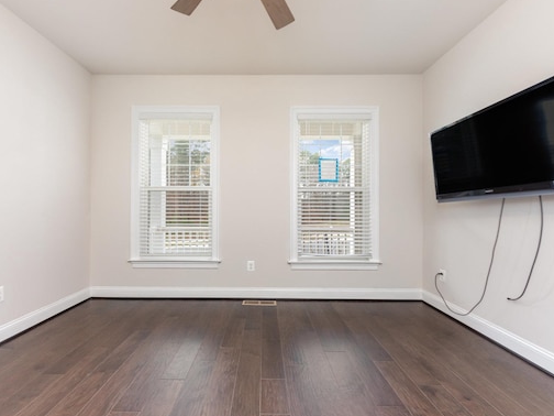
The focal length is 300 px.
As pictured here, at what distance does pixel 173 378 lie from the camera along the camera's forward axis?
1823 millimetres

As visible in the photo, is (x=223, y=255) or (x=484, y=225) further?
(x=223, y=255)

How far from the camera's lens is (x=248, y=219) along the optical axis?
358 centimetres

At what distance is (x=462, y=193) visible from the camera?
2705mm

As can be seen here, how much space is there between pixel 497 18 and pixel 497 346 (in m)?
2.60

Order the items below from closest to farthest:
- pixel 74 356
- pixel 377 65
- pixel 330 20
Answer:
pixel 74 356, pixel 330 20, pixel 377 65

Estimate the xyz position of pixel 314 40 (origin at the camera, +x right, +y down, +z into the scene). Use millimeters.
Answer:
(345, -1560, 2849)

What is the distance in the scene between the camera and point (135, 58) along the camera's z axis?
314 cm

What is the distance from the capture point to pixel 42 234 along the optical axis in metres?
2.69

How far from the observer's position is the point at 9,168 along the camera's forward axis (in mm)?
2328

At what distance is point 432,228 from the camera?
3476mm

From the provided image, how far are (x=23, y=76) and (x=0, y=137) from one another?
24.4 inches

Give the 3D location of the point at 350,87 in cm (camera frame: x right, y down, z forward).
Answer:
(85, -142, 364)

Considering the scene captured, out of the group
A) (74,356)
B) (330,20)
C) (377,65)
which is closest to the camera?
(74,356)

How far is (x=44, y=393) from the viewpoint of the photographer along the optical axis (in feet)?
5.33

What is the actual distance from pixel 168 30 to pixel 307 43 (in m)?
1.27

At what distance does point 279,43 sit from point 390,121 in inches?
63.7

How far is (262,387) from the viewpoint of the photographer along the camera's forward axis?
175 cm

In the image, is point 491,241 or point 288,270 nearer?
point 491,241

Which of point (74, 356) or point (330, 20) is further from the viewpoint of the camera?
point (330, 20)

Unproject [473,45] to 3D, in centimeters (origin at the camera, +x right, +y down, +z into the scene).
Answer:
(175, -145, 282)

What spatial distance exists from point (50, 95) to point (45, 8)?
0.78m

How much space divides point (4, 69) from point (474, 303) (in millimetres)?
4416
